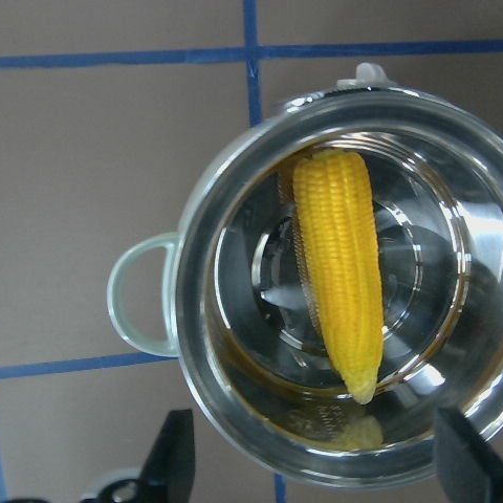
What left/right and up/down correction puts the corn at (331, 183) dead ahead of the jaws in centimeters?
Right 2.5 cm; up 8.6 cm
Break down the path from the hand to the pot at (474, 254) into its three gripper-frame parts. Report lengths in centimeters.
Right 13.2 cm; up 3.7 cm; forward 19.2 cm
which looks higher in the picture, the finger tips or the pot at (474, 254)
The pot at (474, 254)
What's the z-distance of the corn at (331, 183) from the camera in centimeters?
Approx. 30.8 cm
